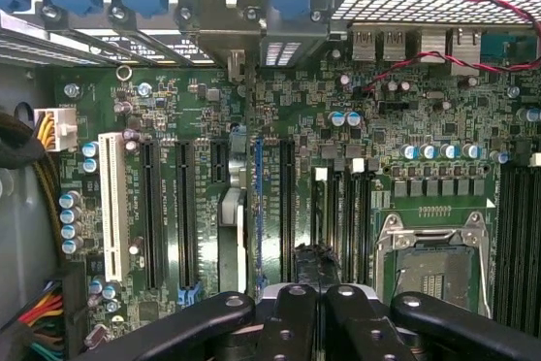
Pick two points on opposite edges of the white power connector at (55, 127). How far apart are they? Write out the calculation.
Real size ≈ 2.3 cm
Edge pixels: (55, 107), (57, 151)
Size in the image = √((57 - 55)² + (151 - 107)²) = 44 px
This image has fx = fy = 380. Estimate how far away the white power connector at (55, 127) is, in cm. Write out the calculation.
Distance = focal length · real size / size in the image = 380 · 2.3 / 44 = 19.9 cm
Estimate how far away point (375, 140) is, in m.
0.24
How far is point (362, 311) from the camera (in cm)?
9.7
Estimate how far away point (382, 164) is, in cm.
23.9
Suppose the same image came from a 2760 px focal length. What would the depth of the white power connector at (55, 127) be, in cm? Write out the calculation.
Distance = focal length · real size / size in the image = 2760 · 2.3 / 44 = 144.3 cm
